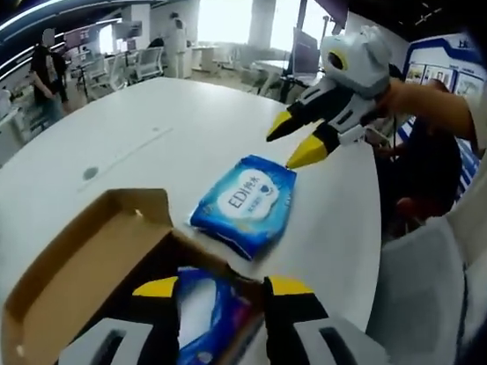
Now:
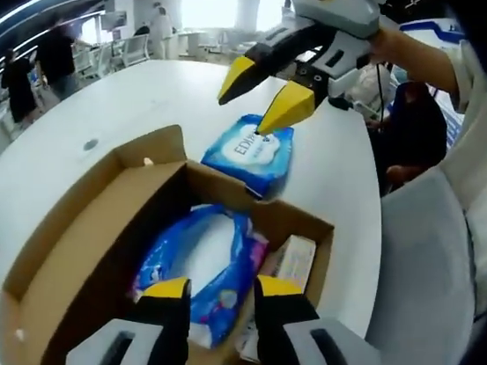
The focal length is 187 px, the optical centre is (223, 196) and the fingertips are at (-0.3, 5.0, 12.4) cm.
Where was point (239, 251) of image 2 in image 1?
[216, 322]
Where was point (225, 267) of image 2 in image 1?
[203, 333]
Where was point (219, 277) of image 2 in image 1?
[196, 341]
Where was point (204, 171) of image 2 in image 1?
[189, 243]
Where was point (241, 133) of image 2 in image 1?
[239, 180]
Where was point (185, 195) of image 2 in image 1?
[172, 257]
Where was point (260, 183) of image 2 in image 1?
[249, 245]
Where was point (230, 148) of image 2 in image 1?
[224, 199]
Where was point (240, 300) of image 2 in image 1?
[215, 359]
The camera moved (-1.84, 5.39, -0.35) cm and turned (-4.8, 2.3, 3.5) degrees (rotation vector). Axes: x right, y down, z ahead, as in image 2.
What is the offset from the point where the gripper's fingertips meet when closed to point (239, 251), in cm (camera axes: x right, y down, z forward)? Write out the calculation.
Match in image 1: (216, 322)
Lens distortion: too large to triangulate
Depth ≈ 15.4 cm
Right of the camera ≈ 1.3 cm
Down from the camera ≈ 4.7 cm
Offset = (right, down, depth) - fingertips = (1.3, 4.7, 15.4) - (-0.3, 5.0, 12.4) = (1.6, -0.3, 3.0) cm
Between the fingers? no
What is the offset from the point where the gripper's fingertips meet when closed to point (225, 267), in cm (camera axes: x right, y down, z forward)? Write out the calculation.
Match in image 1: (203, 333)
Lens distortion: too large to triangulate
Depth ≈ 14.7 cm
Right of the camera ≈ 0.2 cm
Down from the camera ≈ 5.9 cm
Offset = (right, down, depth) - fingertips = (0.2, 5.9, 14.7) - (-0.3, 5.0, 12.4) = (0.5, 0.9, 2.3) cm
Between the fingers? no
